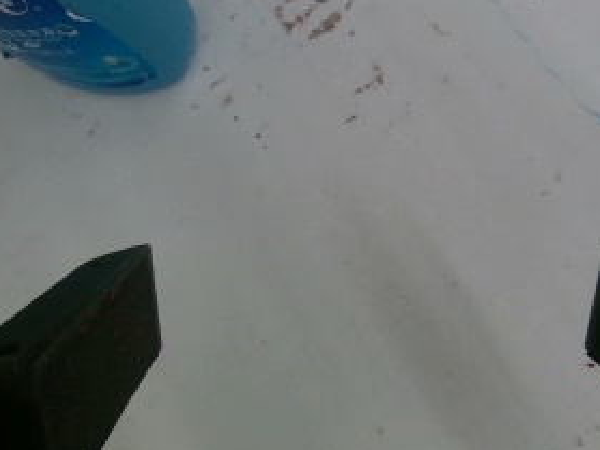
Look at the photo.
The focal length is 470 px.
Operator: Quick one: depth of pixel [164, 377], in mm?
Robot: Estimated at 202 millimeters.
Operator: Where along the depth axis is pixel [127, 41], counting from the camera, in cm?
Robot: It's roughly 18.1 centimeters from the lens.
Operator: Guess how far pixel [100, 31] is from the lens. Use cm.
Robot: 17.1 centimeters, roughly.
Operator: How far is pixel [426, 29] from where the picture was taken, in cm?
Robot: It's roughly 19.3 centimeters from the lens.
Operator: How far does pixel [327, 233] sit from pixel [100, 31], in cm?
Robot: Roughly 11.2 centimeters in a straight line.
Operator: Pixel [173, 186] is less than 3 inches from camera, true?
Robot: No.
